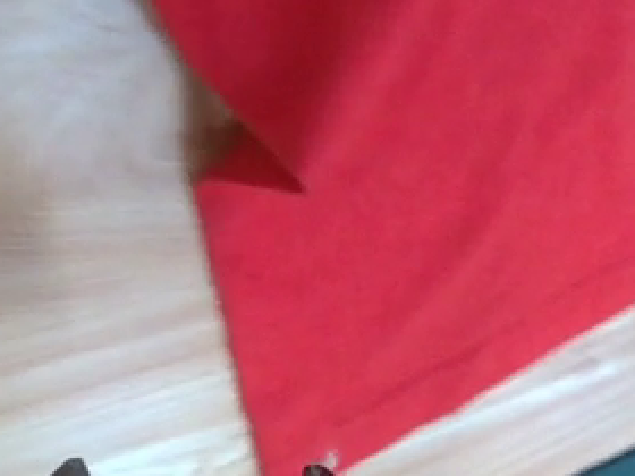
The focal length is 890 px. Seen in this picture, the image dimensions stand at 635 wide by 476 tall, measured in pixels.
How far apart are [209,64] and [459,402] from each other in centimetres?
14.6

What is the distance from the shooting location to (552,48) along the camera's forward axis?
22.4 cm

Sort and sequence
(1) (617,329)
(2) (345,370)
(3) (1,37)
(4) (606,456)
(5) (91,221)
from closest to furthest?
(3) (1,37), (5) (91,221), (2) (345,370), (1) (617,329), (4) (606,456)

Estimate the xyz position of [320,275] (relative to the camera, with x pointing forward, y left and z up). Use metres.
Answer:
(0.215, 0.000, -0.009)

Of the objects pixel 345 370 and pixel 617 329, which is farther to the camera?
pixel 617 329

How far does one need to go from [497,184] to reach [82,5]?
12.1 centimetres

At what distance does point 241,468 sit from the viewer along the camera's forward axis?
0.767 feet

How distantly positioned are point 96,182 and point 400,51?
0.228ft

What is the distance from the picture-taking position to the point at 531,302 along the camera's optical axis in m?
0.269

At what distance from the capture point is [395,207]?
21.9 centimetres

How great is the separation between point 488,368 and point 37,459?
0.462ft

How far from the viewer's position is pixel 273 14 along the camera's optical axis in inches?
6.80

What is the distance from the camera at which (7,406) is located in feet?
0.596

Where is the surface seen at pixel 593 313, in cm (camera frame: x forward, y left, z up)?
(29.0, -8.5, -2.5)

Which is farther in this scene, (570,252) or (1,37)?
(570,252)

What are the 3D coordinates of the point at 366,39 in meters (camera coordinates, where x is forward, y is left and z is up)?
(0.181, -0.009, 0.038)

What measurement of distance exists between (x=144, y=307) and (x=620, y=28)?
0.135 m

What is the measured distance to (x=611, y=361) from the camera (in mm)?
313

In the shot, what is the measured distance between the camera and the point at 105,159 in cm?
17.0

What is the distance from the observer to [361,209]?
0.213 m

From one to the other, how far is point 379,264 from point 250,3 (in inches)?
3.12

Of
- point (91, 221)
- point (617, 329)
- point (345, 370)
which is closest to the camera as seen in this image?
point (91, 221)

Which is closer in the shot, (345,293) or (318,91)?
(318,91)
